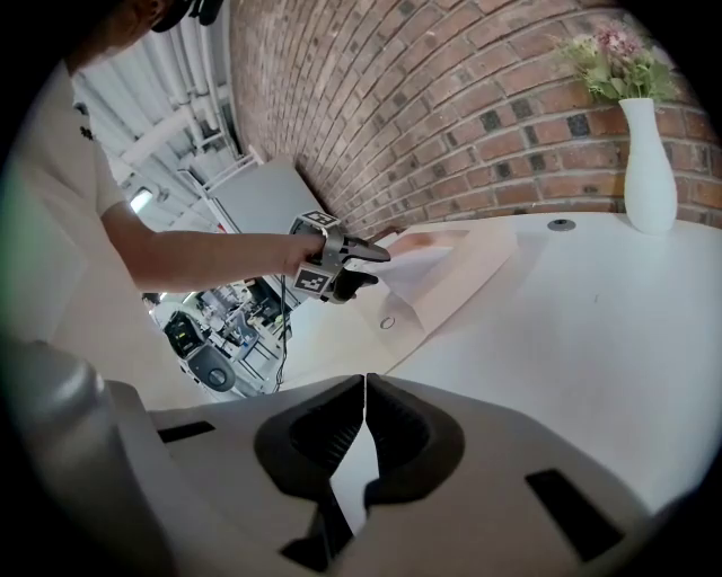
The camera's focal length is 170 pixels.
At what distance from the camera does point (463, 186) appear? 16.5 inches
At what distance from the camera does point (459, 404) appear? 2.5 inches
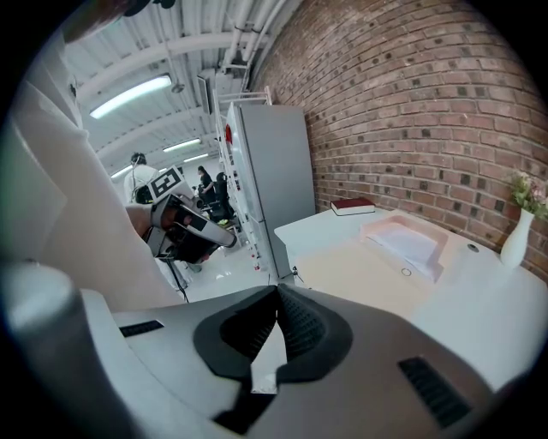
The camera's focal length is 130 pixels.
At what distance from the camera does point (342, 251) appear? 16.8 inches
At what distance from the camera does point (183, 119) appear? 89.8 inches
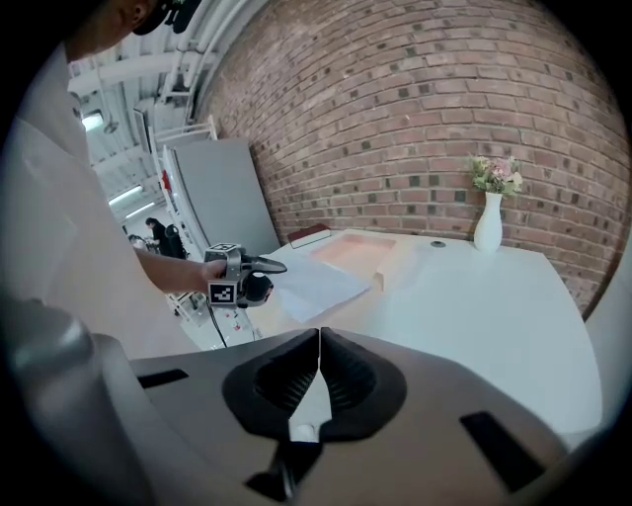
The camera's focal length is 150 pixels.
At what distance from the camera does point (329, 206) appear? 34.4 inches
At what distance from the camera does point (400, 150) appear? 19.9 inches
